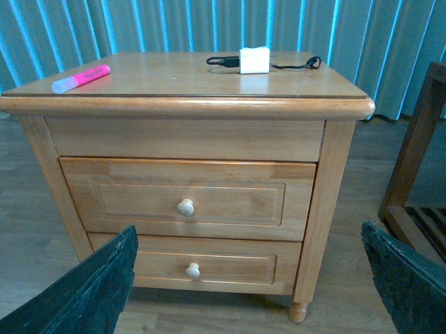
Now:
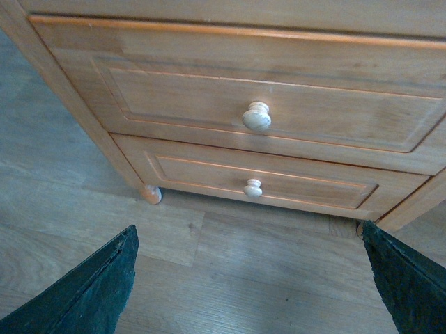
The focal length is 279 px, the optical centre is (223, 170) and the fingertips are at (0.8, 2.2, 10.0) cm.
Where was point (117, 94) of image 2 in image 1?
[100, 200]
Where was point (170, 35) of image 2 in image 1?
[137, 164]
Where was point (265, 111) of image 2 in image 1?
[190, 203]
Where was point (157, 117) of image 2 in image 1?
[125, 216]
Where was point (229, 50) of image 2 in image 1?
[167, 170]
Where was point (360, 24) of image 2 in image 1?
[225, 156]
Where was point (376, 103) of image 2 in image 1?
[248, 194]
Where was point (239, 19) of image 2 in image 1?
[171, 156]
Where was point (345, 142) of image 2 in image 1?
[243, 222]
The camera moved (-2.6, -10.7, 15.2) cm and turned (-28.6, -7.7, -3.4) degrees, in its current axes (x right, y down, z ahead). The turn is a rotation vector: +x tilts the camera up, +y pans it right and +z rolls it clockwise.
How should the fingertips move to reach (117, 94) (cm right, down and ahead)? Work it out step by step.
In image 1: (100, 200)
Lens distortion: small
Corrected for the turn = (100, 200) rotated by (28.6, 7.7, 3.4) degrees = (138, 50)
Parallax in y = 50 - 94 = -44 px
Pixels from centre = 50 - 170 = -120 px
Depth = (focal length * move down - pixels from centre * move ahead) / parallax = (279 * (-10.7) - (-120) * 15.2) / (-44) = (-2985.3 - (-1824)) / (-44) = -1161.3 / (-44) = 26.4 cm
Right of the camera ~ -10.1 cm
Down from the camera ~ -7.3 cm
Offset = (right, down, depth) - fingertips = (-10.1, -7.3, 26.4) - (0.8, 2.2, 10.0) = (-10.9, -9.5, 16.4) cm
Would closing now pinch that exact spot? no
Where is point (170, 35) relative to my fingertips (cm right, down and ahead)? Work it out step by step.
In image 1: (137, 164)
Lens distortion: small
Corrected for the turn = (137, 164) rotated by (28.6, 7.7, 3.4) degrees = (173, 8)
Parallax in y = 8 - 35 = -27 px
Pixels from centre = 8 - 170 = -162 px
Depth = (focal length * move down - pixels from centre * move ahead) / parallax = (279 * (-10.7) - (-162) * 15.2) / (-27) = (-2985.3 - (-2462.4)) / (-27) = -522.9 / (-27) = 19.4 cm
Right of the camera = (x - centre x) * depth / focal length = (170 - 223) * 19.4 / 279 = -3.7 cm
Down from the camera = (y - centre y) * depth / focal length = (35 - 170) * 19.4 / 279 = -9.4 cm
Offset = (right, down, depth) - fingertips = (-3.7, -9.4, 19.4) - (0.8, 2.2, 10.0) = (-4.5, -11.6, 9.4) cm
Would closing now pinch that exact spot? no
